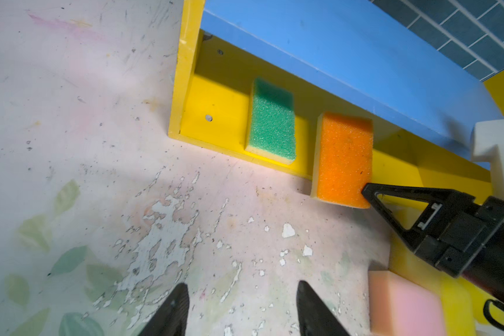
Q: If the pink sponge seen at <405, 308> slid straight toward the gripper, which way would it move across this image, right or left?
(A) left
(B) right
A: A
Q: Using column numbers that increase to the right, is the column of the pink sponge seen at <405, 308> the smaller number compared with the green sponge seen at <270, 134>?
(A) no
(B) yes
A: A
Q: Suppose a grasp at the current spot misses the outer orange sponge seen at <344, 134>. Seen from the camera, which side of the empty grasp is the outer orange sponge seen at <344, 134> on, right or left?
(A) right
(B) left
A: A
